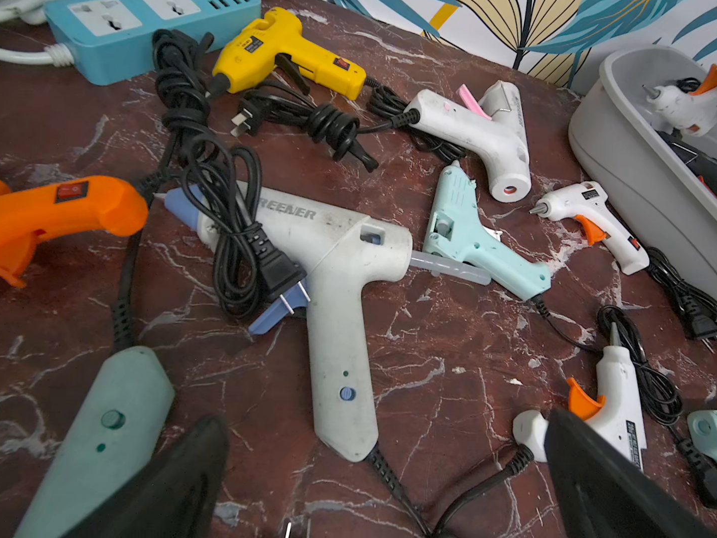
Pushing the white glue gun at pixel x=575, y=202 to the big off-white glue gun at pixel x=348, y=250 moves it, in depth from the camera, closer
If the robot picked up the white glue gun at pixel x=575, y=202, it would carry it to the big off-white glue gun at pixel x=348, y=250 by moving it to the left in the frame.
